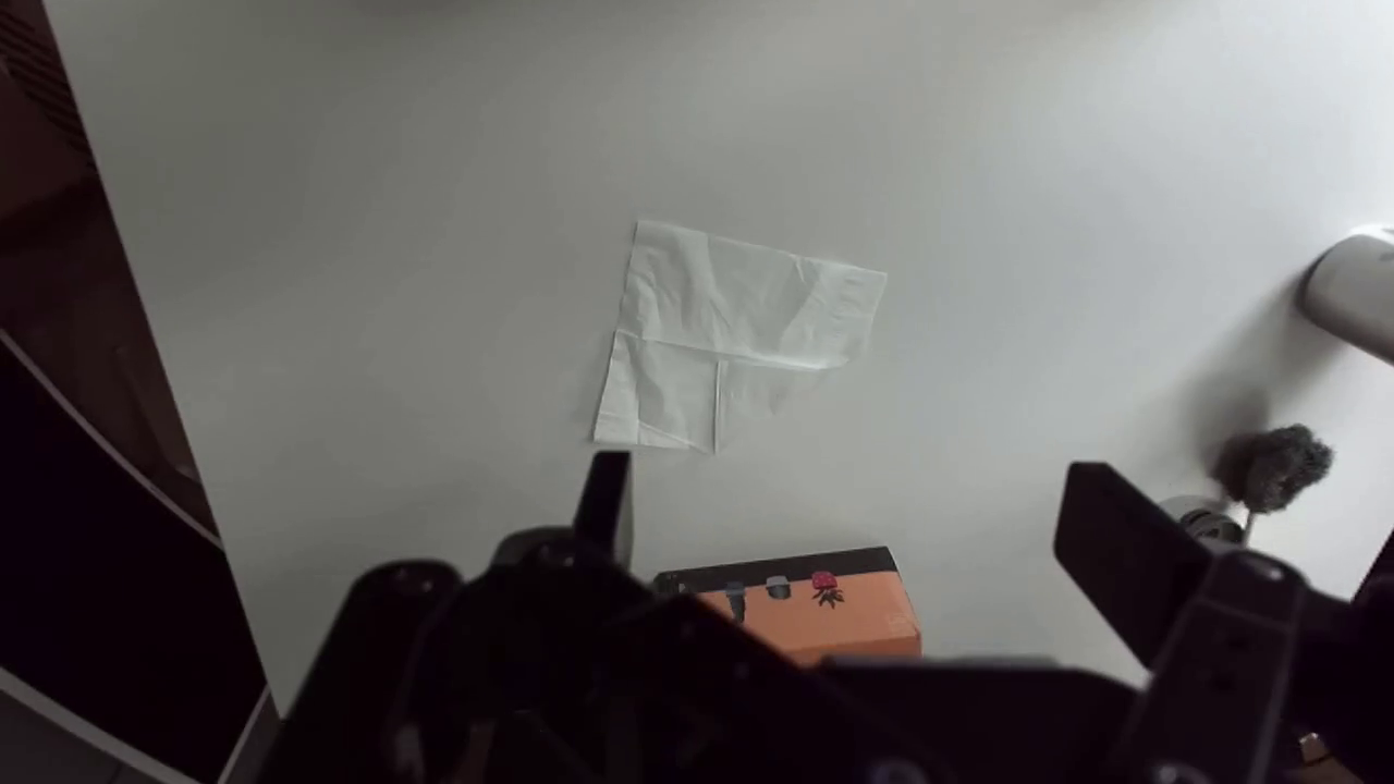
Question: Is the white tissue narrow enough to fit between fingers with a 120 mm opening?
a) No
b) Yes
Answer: a

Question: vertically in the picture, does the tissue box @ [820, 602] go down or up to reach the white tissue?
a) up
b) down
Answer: a

